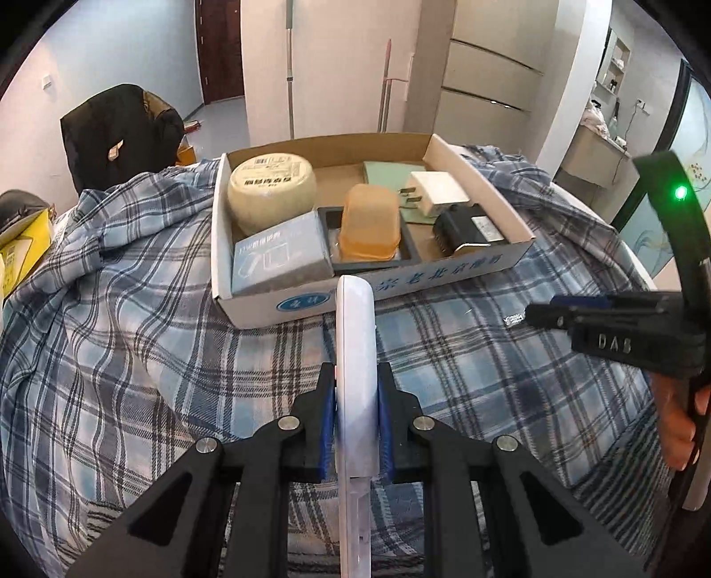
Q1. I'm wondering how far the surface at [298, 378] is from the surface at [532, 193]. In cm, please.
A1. About 29.9 cm

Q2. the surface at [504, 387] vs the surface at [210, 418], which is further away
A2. The surface at [504, 387]

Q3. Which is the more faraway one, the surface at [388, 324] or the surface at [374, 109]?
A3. The surface at [374, 109]

